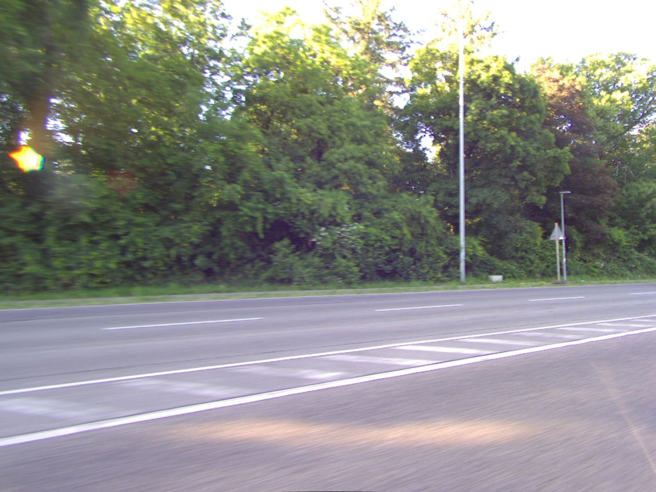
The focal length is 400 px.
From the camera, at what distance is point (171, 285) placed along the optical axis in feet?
50.2

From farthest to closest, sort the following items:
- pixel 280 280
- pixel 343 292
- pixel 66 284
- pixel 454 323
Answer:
pixel 280 280 > pixel 66 284 > pixel 343 292 > pixel 454 323

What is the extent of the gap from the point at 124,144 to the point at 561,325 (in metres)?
16.5

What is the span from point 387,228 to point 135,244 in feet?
36.9

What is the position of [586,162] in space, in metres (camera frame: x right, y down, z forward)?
(18.47, -5.70, 28.66)

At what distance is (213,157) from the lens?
16616 mm

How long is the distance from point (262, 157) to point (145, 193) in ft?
20.4

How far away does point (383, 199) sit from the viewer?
846 inches

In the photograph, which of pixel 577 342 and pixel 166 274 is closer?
pixel 577 342

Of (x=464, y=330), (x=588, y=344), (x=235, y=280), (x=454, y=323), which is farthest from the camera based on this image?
(x=235, y=280)

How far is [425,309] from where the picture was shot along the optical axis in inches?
388

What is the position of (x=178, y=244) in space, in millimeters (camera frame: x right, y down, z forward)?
(-5843, -38, 15916)

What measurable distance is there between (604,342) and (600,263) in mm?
26089

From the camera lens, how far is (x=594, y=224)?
27.3 meters

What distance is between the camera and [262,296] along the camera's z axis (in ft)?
38.8

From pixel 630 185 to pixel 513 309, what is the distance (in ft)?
106

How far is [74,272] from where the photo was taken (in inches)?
555

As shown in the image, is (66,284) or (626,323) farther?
(66,284)

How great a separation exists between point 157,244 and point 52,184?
412 centimetres

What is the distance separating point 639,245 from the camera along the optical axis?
3245 centimetres

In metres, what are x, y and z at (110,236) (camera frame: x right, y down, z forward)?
(-8.02, -0.33, 15.02)

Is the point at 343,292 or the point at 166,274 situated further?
the point at 166,274

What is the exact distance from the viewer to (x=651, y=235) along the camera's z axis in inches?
1202
